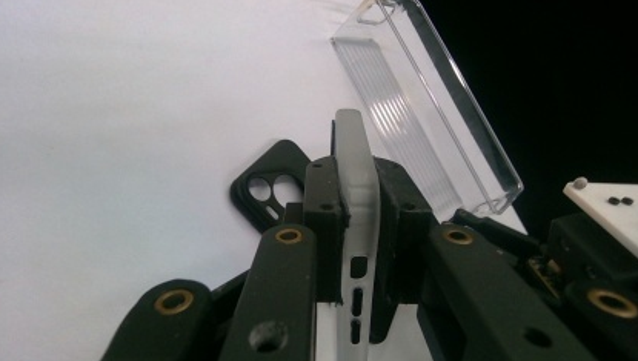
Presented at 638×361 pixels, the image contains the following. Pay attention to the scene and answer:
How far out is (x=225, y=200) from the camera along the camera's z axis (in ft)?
0.75

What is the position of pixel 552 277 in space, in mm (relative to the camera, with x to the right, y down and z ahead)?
(132, 55, 186)

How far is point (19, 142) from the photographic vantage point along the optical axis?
17.1 cm

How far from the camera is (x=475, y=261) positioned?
0.07 meters

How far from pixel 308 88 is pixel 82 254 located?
23.2cm

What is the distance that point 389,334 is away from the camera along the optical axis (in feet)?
0.88

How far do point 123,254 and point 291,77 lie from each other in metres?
0.21

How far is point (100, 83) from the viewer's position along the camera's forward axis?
208mm

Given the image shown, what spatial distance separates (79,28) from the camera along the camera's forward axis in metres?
0.21

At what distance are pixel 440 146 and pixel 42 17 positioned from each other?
0.41 metres

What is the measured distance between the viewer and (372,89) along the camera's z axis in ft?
1.29

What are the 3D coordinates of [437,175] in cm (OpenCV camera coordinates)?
(14.4, -0.6, 40.5)

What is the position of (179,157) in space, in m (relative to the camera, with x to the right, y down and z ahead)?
(-0.092, -0.015, 0.220)

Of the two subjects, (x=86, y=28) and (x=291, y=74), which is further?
(x=291, y=74)

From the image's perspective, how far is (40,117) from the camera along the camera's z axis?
18.1cm

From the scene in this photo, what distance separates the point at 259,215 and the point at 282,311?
0.586 ft

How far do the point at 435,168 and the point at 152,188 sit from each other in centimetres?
32.2

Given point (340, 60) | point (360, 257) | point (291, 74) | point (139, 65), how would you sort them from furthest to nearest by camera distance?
point (340, 60) → point (291, 74) → point (139, 65) → point (360, 257)

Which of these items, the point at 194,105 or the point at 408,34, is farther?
the point at 408,34

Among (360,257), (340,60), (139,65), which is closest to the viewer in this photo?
(360,257)

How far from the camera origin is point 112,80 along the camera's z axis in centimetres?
21.4

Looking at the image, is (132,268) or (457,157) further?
(457,157)

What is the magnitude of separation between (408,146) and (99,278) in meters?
0.32
